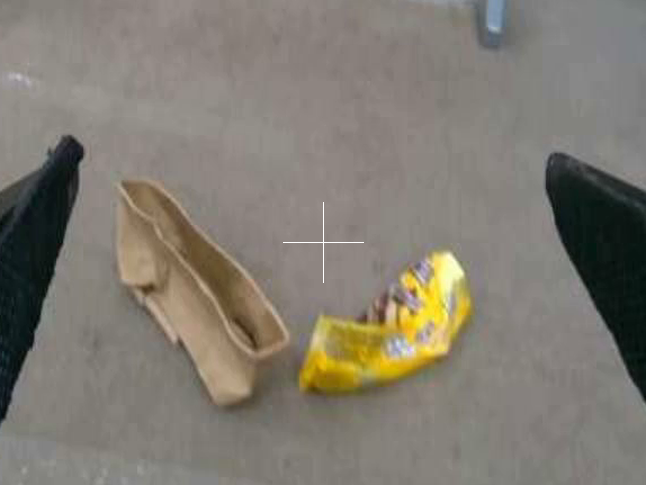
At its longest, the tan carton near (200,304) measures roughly 0.20 meters.
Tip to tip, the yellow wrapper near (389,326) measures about 0.19 meters.
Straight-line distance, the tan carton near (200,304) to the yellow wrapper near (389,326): 0.17 meters.
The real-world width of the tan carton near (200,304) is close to 0.09 meters.
